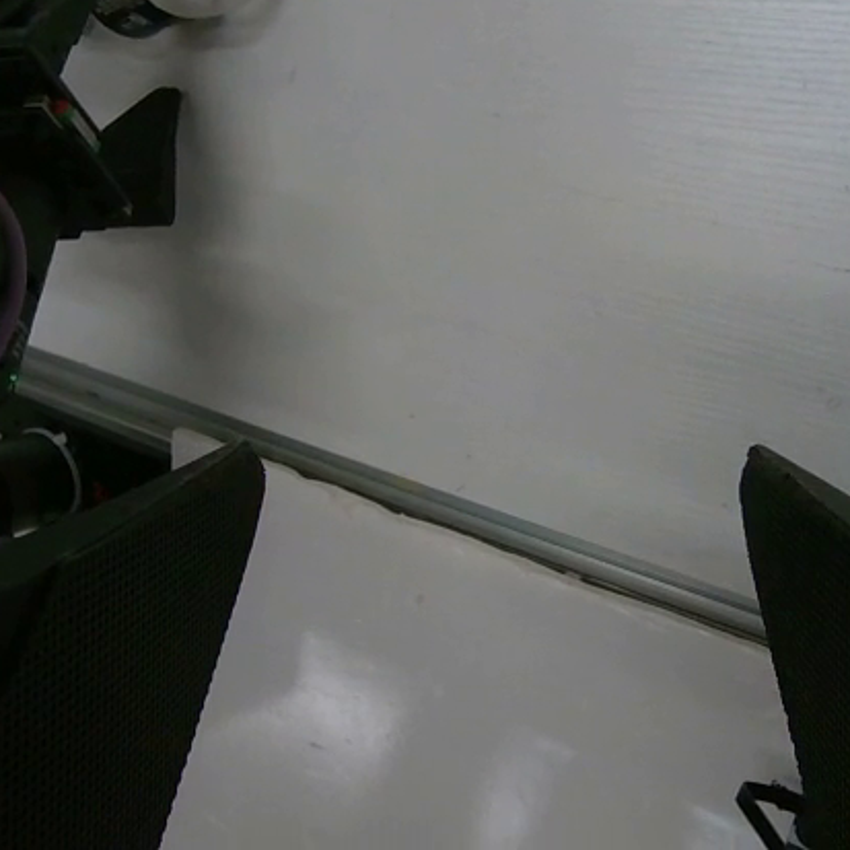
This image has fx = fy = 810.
Q1. how much do we shift the wrist sideways to center the fingers on the metal rail located at (451,501)
(A) left 1.5in
(B) right 1.5in
A1. A

Q2. How far forward, along the gripper's axis, is the metal rail located at (451,501) from the tips of the jaws?
(A) 5.4in
(B) 3.4in
A2. A

